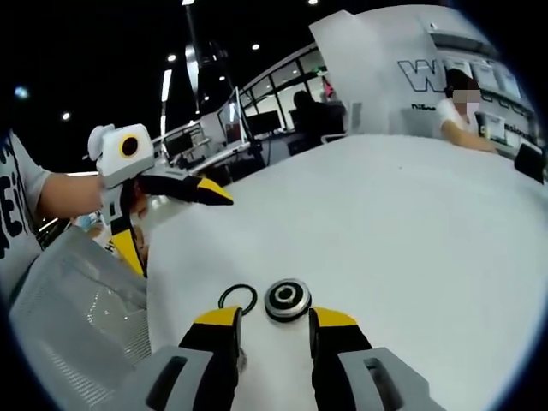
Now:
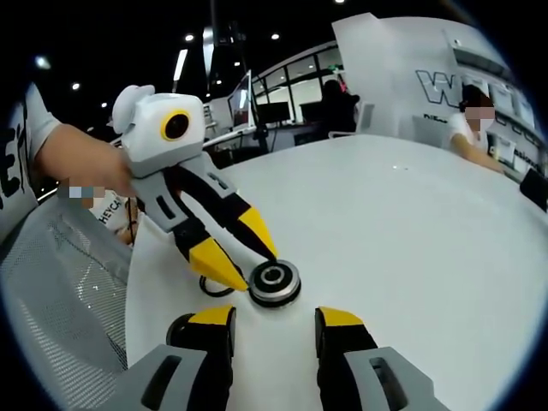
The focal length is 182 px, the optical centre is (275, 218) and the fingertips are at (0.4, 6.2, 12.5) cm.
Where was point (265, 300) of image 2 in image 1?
[279, 316]
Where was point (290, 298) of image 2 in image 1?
[302, 312]
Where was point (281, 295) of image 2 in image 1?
[294, 311]
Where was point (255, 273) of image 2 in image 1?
[269, 293]
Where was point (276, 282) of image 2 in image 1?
[288, 299]
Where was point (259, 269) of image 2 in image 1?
[273, 289]
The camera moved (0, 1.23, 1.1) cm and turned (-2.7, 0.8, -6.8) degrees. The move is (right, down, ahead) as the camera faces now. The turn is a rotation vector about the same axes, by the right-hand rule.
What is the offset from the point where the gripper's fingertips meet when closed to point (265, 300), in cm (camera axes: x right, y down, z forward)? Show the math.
Same point in image 1: (279, 316)
Lens distortion: small
With the camera's turn undone = (279, 316) rotated by (2.7, -0.8, 6.8) degrees = (266, 305)
Parallax in y = 305 − 300 = 5 px, too small to triangulate
Depth by eye ≈ 13.1 cm
Right of the camera ≈ -0.8 cm
Down from the camera ≈ 6.4 cm
Offset = (right, down, depth) − fingertips = (-0.8, 6.4, 13.1) − (0.4, 6.2, 12.5) = (-1.2, 0.2, 0.6) cm
Between the fingers? maybe
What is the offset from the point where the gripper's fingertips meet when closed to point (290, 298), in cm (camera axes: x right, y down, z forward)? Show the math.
Same point in image 1: (302, 312)
Lens distortion: small
With the camera's turn undone = (302, 312) rotated by (2.7, -0.8, 6.8) degrees = (288, 304)
Parallax in y = 304 − 298 = 6 px, too small to triangulate
Depth by eye ≈ 13.3 cm
Right of the camera ≈ 1.2 cm
Down from the camera ≈ 6.3 cm
Offset = (right, down, depth) − fingertips = (1.2, 6.3, 13.3) − (0.4, 6.2, 12.5) = (0.8, 0.1, 0.8) cm
Between the fingers? maybe
